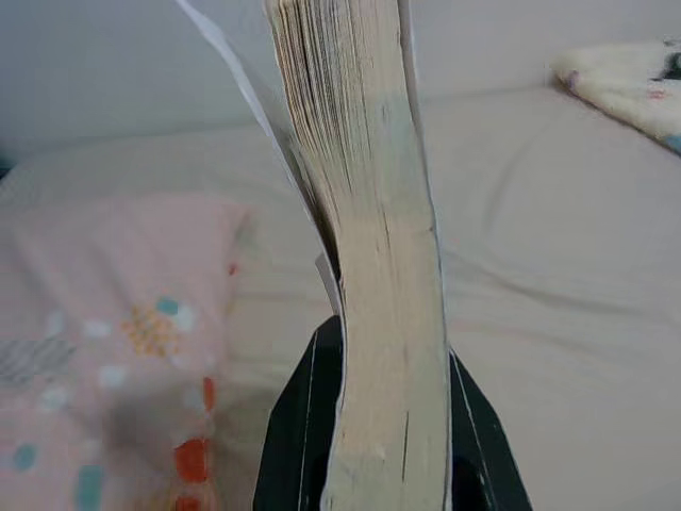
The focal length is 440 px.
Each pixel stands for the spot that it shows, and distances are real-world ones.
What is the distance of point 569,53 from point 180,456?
3.702 feet

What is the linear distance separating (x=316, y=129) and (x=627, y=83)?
110.9cm

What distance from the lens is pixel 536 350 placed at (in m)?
0.487

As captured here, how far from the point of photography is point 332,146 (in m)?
0.097

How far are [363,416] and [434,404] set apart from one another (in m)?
0.012

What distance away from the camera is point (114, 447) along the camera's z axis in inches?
12.23

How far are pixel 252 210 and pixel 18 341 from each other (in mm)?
412

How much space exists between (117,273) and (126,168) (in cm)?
48.4

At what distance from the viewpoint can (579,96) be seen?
1012 millimetres

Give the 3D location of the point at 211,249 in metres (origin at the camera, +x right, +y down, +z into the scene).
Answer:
(-0.160, -0.005, 0.522)

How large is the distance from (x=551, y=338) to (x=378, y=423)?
49.4 cm

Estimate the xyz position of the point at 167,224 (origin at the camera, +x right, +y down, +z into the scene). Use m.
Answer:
(-0.212, -0.035, 0.520)

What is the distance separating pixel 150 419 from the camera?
33.4cm

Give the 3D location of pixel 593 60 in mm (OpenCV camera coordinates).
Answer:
(580, -452, 1017)

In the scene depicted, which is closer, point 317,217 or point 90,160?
point 317,217

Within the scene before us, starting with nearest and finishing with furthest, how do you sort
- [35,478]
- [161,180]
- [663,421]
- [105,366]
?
[35,478], [105,366], [663,421], [161,180]

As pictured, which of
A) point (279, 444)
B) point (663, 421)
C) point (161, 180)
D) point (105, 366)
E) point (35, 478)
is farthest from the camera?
point (161, 180)

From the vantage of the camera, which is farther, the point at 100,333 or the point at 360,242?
the point at 100,333

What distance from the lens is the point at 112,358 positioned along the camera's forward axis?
355mm

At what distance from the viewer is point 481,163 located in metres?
0.813

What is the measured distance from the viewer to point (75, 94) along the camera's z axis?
83.2 centimetres

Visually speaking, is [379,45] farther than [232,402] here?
No

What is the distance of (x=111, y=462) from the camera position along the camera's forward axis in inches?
11.97
